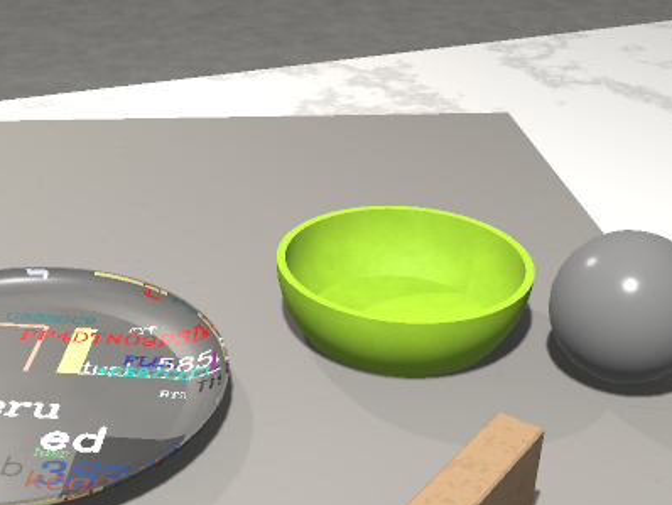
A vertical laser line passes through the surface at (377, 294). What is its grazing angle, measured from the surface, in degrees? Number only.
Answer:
90
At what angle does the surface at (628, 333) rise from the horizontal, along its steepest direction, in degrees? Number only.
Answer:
81
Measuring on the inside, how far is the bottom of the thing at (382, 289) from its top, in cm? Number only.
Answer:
2.8
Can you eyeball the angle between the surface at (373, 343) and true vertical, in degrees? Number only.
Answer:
14
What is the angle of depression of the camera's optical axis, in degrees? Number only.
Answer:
27
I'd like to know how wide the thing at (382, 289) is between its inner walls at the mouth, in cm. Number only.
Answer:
9.5
